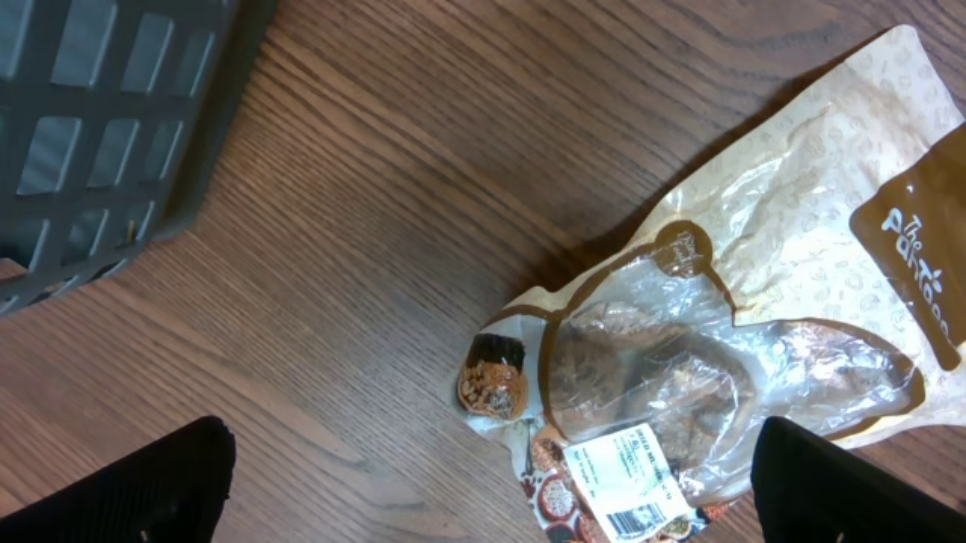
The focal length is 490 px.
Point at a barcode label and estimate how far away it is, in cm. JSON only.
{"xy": [627, 483], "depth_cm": 20.8}
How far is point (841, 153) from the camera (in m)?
0.169
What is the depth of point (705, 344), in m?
0.195
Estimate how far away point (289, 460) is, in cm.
27.6
